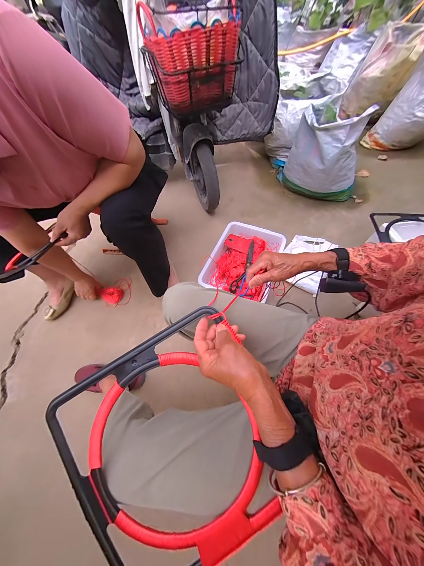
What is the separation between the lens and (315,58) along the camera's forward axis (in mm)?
1674

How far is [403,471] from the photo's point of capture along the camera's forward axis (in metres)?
0.152

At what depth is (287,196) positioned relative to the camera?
3.936ft

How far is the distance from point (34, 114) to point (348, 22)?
8.759 ft

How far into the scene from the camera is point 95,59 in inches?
35.55

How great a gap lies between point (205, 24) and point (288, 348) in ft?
2.929

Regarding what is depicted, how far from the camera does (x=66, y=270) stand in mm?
731

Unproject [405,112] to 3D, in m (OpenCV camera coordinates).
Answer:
(1.227, -1.082, 1.167)

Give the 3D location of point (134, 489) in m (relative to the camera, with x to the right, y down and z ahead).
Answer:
(-0.121, 0.321, 0.287)

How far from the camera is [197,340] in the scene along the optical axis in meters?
0.292

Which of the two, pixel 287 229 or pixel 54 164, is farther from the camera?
pixel 287 229

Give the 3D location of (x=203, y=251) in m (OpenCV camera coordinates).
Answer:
(-0.050, -0.176, 1.044)

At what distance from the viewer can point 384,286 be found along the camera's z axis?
14.06 inches

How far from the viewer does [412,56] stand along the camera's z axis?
1204 mm

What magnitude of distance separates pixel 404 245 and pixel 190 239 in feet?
2.941

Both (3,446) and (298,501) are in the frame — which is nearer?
(298,501)

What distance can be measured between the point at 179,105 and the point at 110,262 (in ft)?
2.669

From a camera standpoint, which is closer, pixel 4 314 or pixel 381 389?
pixel 381 389

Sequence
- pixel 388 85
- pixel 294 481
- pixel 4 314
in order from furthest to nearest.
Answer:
pixel 388 85
pixel 4 314
pixel 294 481

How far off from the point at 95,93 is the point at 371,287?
66.7cm

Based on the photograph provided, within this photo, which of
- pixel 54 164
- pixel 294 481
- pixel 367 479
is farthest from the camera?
pixel 54 164

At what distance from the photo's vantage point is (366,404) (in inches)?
7.83

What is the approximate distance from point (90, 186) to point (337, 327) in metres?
0.670
